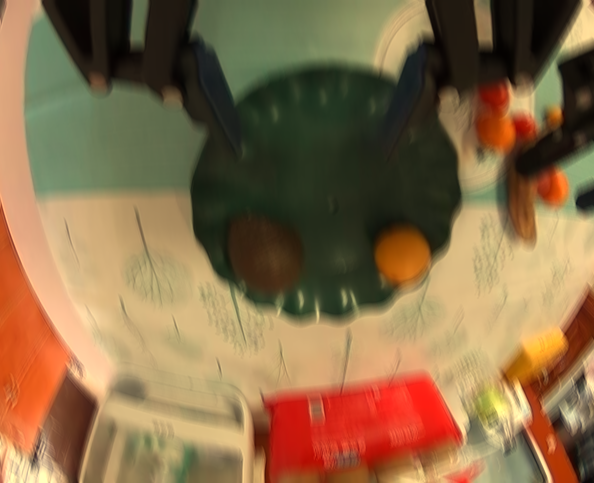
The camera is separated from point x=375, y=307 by 28.0 centimetres.
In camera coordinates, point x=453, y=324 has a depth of 34.8 centimetres.
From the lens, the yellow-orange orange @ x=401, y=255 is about 22.4 centimetres away.
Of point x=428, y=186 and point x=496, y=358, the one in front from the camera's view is point x=428, y=186.
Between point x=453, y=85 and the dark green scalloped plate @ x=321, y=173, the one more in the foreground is point x=453, y=85.
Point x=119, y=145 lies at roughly 21.0 centimetres from the camera.
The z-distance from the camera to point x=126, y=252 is 26.7 centimetres.
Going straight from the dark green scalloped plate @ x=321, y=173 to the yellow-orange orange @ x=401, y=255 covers 9.9 centimetres.
